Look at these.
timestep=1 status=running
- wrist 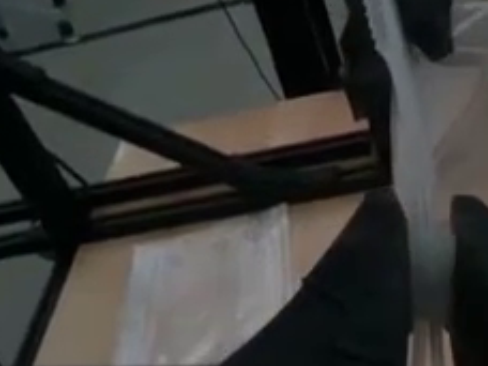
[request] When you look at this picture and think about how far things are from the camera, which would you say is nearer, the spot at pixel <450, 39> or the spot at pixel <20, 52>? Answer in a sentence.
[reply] I'd say the spot at pixel <450, 39>.
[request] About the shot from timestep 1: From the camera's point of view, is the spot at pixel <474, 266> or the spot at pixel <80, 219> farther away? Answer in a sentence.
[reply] That would be the spot at pixel <80, 219>.
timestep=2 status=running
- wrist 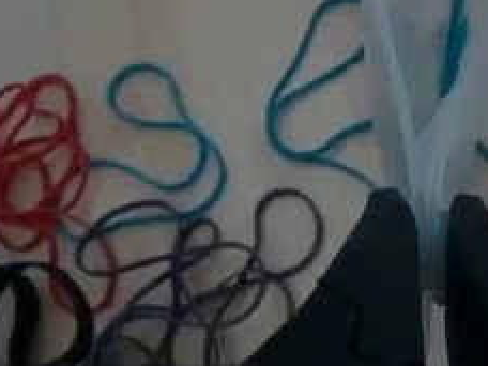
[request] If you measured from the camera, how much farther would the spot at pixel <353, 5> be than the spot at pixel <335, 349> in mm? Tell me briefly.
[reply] Looks like 233 mm.
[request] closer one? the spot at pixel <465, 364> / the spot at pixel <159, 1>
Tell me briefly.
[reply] Looks like the spot at pixel <465, 364>.
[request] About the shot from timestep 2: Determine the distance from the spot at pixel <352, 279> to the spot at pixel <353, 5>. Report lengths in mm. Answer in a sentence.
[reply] My estimate is 239 mm.
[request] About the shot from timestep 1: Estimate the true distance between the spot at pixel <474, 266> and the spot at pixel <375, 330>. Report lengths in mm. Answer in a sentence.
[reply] That's roughly 19 mm.
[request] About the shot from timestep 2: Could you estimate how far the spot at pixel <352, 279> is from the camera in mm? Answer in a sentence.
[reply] It's roughly 75 mm from the lens.
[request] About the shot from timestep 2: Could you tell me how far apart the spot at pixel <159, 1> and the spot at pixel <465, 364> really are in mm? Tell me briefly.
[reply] Approximately 285 mm.
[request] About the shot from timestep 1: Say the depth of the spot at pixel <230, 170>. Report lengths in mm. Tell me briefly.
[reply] Looks like 694 mm.
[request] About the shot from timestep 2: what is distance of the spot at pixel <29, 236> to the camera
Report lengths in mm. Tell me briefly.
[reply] Maybe 313 mm.
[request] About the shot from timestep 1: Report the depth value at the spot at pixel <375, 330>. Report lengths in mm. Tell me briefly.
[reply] Depth: 64 mm.
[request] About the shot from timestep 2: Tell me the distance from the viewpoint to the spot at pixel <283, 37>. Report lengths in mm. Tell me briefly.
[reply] Roughly 302 mm.
